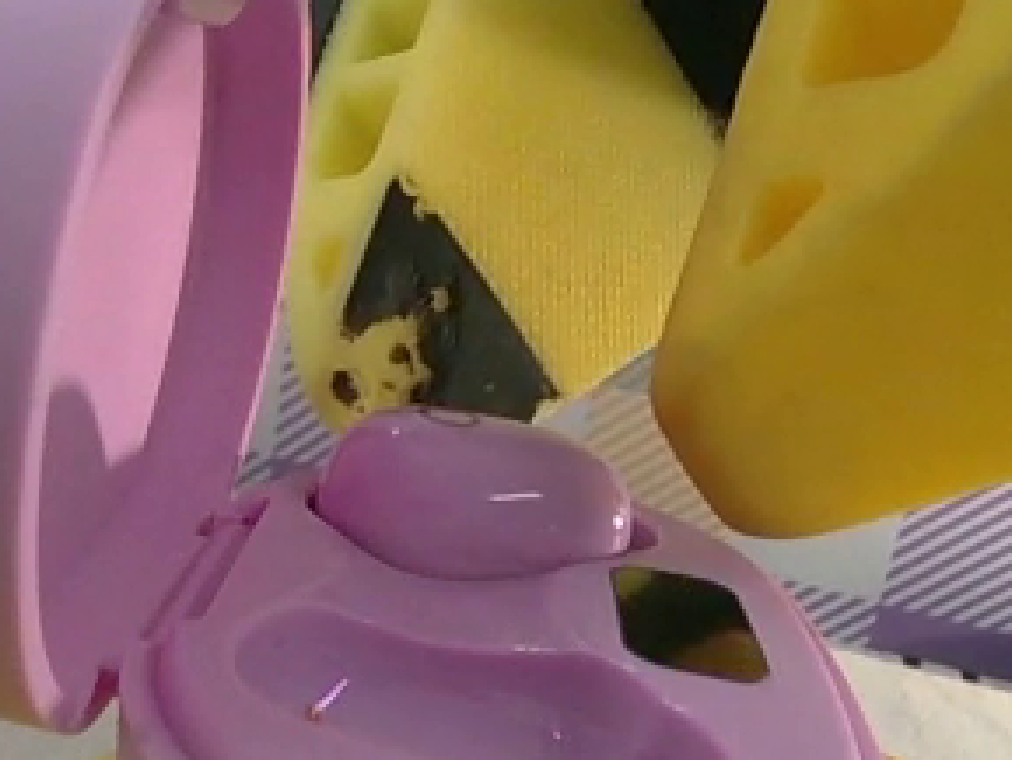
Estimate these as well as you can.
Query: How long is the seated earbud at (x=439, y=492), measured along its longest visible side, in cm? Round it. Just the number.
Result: 2
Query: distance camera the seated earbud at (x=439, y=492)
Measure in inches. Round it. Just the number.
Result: 3
